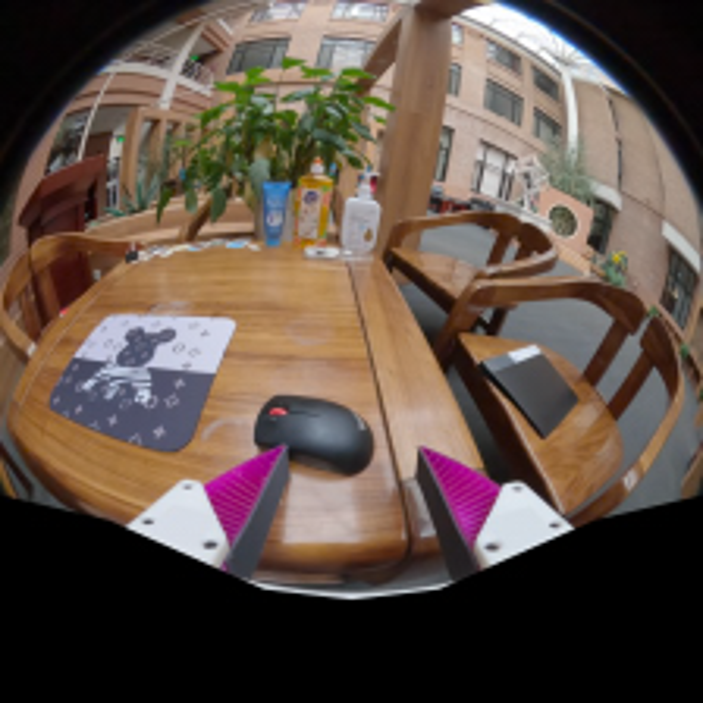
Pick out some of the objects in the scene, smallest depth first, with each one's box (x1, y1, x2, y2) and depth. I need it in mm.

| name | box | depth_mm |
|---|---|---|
| black computer mouse | [254, 395, 373, 474] | 198 |
| bear print mouse pad | [50, 314, 235, 452] | 231 |
| blue tube | [264, 182, 292, 248] | 543 |
| yellow liquid bottle | [292, 157, 333, 248] | 568 |
| black notebook | [480, 345, 577, 436] | 576 |
| white pump bottle | [342, 173, 380, 254] | 587 |
| wooden chair | [383, 210, 559, 333] | 1030 |

